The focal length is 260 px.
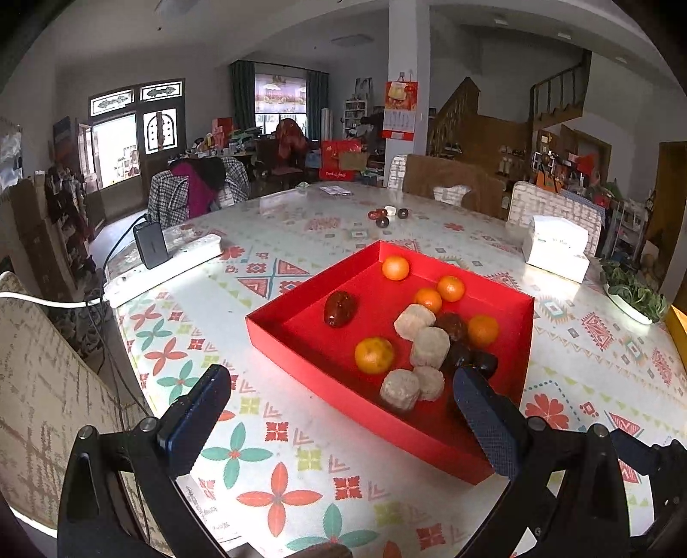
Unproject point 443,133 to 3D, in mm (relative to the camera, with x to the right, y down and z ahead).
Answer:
(1491, -2302, 3214)

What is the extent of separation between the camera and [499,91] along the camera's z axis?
3.055 metres

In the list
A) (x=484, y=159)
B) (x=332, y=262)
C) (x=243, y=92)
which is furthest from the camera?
(x=243, y=92)

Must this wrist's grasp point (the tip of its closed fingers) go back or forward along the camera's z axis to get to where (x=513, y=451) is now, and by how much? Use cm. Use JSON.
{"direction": "back", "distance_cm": 7.6}

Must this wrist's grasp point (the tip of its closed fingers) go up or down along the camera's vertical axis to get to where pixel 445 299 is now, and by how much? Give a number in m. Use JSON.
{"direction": "up", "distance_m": 0.022}

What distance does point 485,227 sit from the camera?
1.930 feet

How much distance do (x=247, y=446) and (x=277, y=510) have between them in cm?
5.5

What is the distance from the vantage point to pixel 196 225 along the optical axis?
1.831ft

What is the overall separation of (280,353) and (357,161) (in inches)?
111.48

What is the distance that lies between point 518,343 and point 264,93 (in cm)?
641.1

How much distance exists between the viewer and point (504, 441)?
0.061 meters

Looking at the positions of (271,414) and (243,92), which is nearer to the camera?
(271,414)

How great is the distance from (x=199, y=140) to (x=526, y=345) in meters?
5.391

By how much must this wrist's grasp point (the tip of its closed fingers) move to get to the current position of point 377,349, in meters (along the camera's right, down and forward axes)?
(0.028, 0.014, 0.078)

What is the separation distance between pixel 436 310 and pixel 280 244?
29.4 centimetres

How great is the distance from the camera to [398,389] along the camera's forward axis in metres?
0.172

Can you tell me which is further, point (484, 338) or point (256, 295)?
point (256, 295)

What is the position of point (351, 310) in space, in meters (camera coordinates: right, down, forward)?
(0.009, 0.022, 0.275)

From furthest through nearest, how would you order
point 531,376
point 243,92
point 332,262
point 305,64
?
1. point 305,64
2. point 243,92
3. point 332,262
4. point 531,376

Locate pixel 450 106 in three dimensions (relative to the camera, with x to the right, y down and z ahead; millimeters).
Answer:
(1595, -2717, 3001)

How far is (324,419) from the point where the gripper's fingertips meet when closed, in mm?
86

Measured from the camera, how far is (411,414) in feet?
0.605

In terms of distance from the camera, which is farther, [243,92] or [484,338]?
[243,92]

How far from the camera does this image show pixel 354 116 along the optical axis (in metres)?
5.623

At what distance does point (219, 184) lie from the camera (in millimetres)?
950

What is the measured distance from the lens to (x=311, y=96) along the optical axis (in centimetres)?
534.8

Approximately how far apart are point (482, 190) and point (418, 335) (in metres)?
0.879
